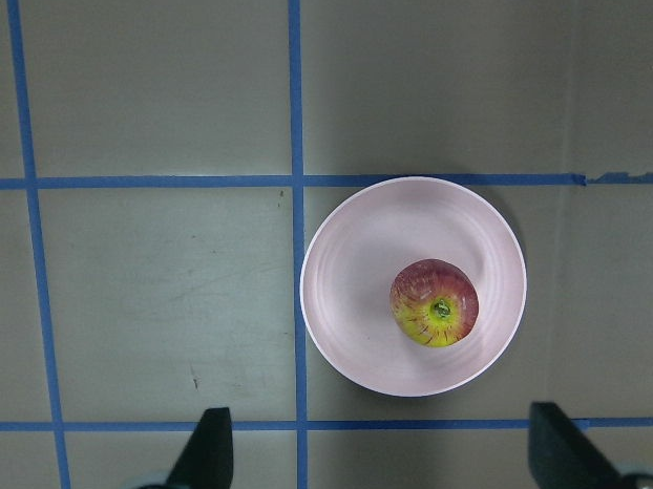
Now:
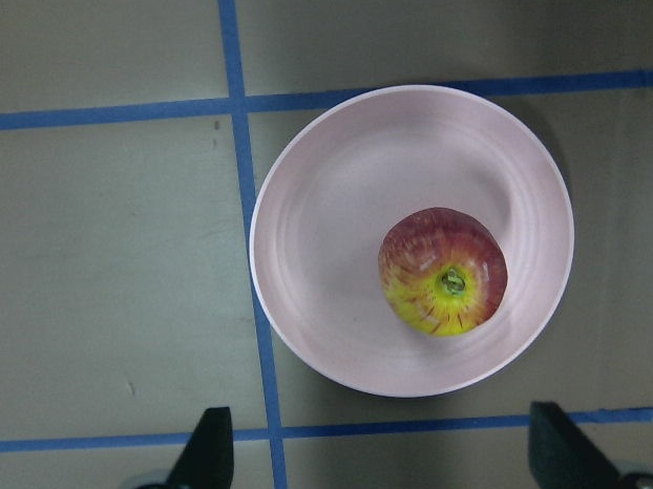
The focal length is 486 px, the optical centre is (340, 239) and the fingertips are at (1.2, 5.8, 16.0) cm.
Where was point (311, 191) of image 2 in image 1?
[344, 243]
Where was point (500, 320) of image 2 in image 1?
[475, 343]
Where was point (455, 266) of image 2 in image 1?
[444, 298]
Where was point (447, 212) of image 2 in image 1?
[439, 262]
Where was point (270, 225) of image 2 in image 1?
[314, 265]
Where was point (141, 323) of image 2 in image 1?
[209, 333]
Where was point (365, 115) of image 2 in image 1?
[387, 194]
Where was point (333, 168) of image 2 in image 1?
[361, 228]
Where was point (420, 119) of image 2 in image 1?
[423, 198]
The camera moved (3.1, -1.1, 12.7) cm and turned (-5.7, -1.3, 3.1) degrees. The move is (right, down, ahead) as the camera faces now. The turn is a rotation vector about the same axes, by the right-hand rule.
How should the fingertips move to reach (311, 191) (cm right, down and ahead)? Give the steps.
Match in image 1: (344, 243)
Lens distortion: small
With the camera's turn undone = (344, 243) rotated by (5.7, 1.3, -3.1) degrees = (354, 194)
Disparity in x = 354 - 311 = 43 px
Pixels from centre = 354 - 340 = 14 px
Depth = (focal length * move right - pixels from centre * move ahead) / disparity = (486 * 3.1 - 14 * 12.7) / 43 = (1506.6 - 177.8) / 43 = 1328.8 / 43 = 30.9 cm
Right of the camera = (x - centre x) * depth / focal length = (311 - 340) * 30.9 / 486 = -1.8 cm
Down from the camera = (y - centre y) * depth / focal length = (191 - 239) * 30.9 / 486 = -3.1 cm
Offset = (right, down, depth) - fingertips = (-1.8, -3.1, 30.9) - (1.2, 5.8, 16.0) = (-3.0, -8.9, 14.9) cm
Between the fingers? no
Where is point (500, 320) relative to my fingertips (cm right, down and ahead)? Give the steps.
Match in image 1: (475, 343)
Lens distortion: small
With the camera's turn undone = (475, 343) rotated by (5.7, 1.3, -3.1) degrees = (489, 286)
Disparity in y = 286 - 320 = -34 px
Pixels from centre = 286 - 239 = 47 px
Depth = (focal length * move down - pixels from centre * move ahead) / disparity = (486 * (-1.1) - 47 * 12.7) / (-34) = (-534.6 - 596.9) / (-34) = -1131.5 / (-34) = 33.3 cm
Right of the camera = (x - centre x) * depth / focal length = (500 - 340) * 33.3 / 486 = 11.0 cm
Down from the camera = (y - centre y) * depth / focal length = (320 - 239) * 33.3 / 486 = 5.5 cm
Offset = (right, down, depth) - fingertips = (11.0, 5.5, 33.3) - (1.2, 5.8, 16.0) = (9.8, -0.3, 17.3) cm
Between the fingers? no
